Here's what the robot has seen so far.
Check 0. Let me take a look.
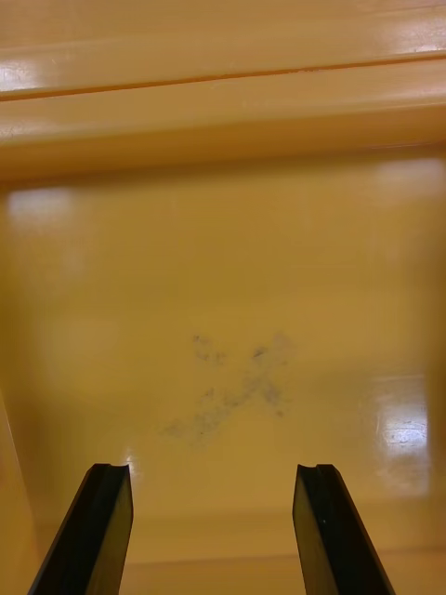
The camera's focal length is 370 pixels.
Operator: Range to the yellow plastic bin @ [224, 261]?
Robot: roughly 20.5 cm
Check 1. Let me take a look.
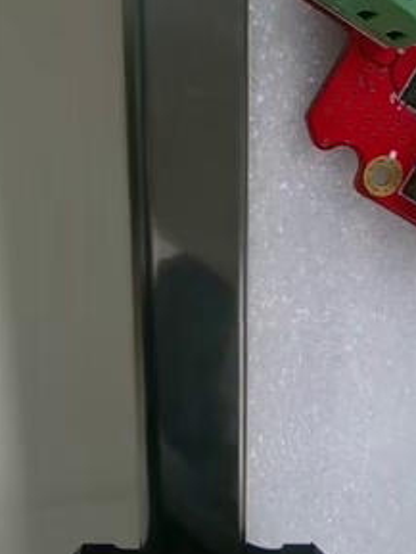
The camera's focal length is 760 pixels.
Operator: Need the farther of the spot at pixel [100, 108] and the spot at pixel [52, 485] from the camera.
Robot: the spot at pixel [52, 485]
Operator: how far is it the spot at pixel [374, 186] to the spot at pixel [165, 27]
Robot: roughly 7.0 cm
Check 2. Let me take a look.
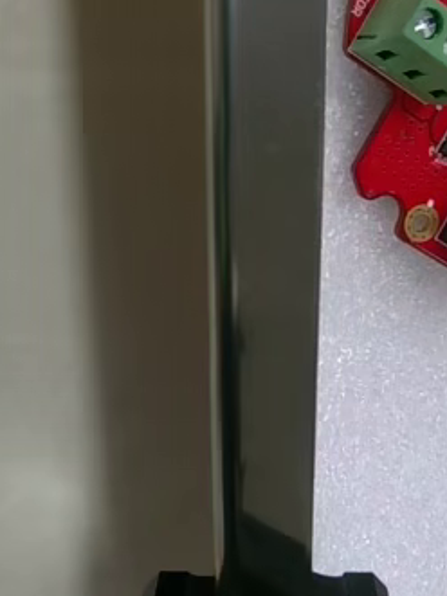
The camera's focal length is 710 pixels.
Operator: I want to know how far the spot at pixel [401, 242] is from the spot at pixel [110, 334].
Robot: roughly 5.7 cm
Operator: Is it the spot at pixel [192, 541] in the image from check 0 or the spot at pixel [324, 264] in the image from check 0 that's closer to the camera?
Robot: the spot at pixel [324, 264] in the image from check 0
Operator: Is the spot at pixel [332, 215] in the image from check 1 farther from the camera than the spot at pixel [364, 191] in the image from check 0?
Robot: no
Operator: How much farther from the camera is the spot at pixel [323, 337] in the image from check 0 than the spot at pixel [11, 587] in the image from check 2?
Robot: 9.2 cm
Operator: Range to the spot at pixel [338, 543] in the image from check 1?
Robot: roughly 17.2 cm
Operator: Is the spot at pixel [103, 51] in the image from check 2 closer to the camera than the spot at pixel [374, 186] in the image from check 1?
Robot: yes
